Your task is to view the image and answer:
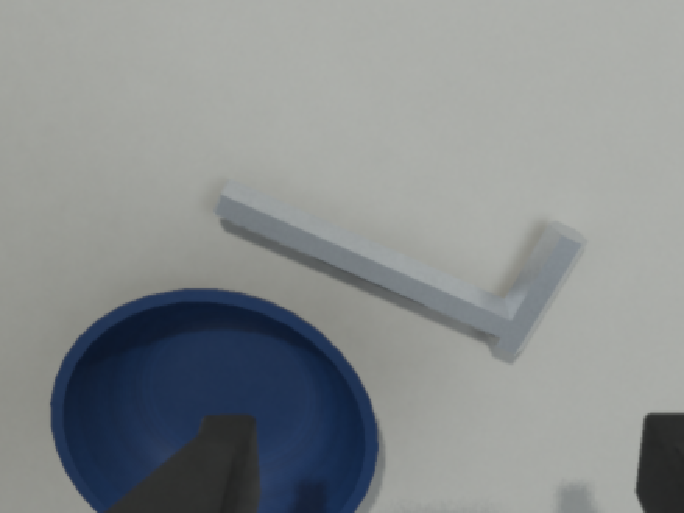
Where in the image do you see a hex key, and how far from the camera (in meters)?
(412, 273), 0.192 meters

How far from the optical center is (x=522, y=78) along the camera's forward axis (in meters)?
0.180

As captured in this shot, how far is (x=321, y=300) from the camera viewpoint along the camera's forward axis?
0.206 metres

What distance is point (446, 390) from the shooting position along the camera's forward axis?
0.214 meters

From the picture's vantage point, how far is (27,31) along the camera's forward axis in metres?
0.185

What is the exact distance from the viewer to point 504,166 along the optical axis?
18.8cm

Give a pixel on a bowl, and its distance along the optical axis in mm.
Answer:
(218,367), 212 mm

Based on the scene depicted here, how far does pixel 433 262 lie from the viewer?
0.199 metres

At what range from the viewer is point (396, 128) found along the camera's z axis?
0.612 ft

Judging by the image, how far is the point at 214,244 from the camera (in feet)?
0.664
